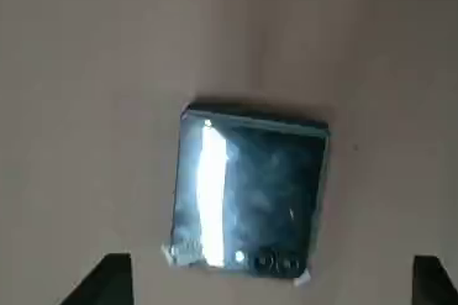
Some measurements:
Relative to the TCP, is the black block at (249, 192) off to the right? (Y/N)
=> N
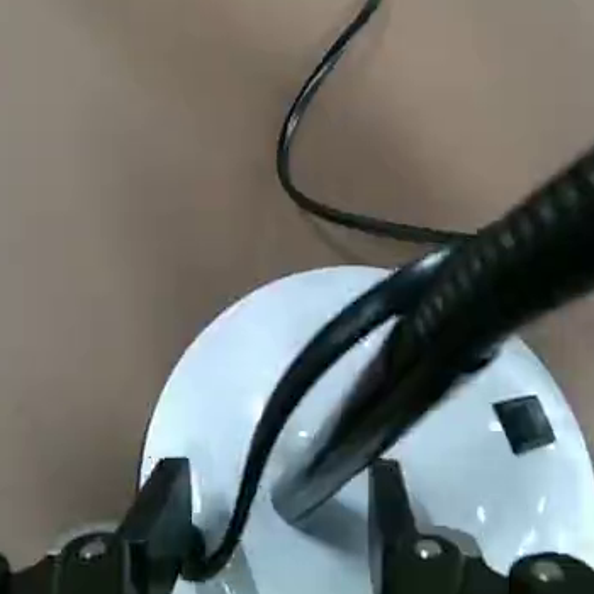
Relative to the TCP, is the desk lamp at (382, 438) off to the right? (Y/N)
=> Y
